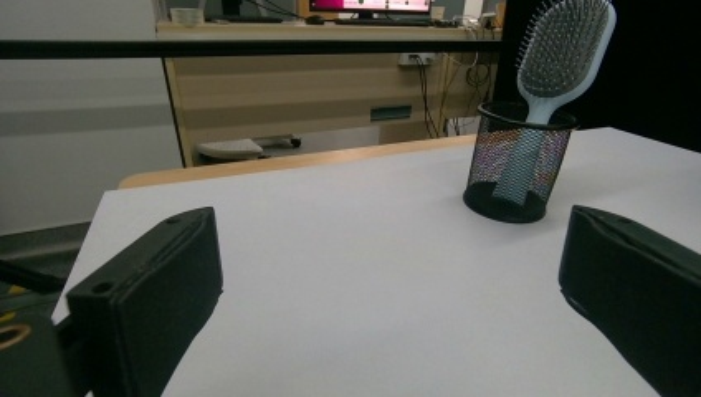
relative depth pixel (x=248, y=252) wrt pixel (x=71, y=339) ... 23.7 centimetres
shallower of pixel (x=473, y=255) and pixel (x=639, y=377) ... pixel (x=639, y=377)
depth to pixel (x=214, y=288) ... 8.6 centimetres
Distance (pixel (x=71, y=339), pixel (x=605, y=268)) ... 10.2 centimetres
